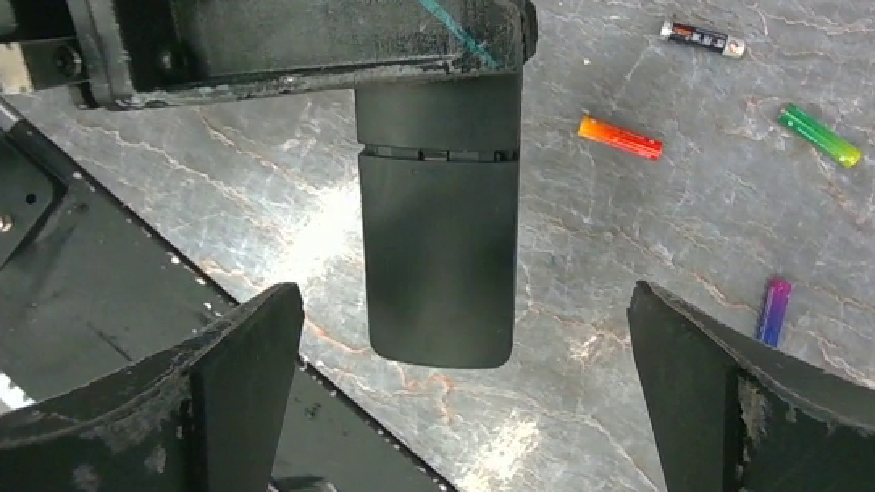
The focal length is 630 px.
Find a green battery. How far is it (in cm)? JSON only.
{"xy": [806, 126], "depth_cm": 31.1}
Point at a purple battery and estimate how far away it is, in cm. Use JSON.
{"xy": [777, 299], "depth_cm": 31.2}
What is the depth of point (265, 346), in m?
0.123
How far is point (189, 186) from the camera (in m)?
0.348
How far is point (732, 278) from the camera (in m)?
0.322
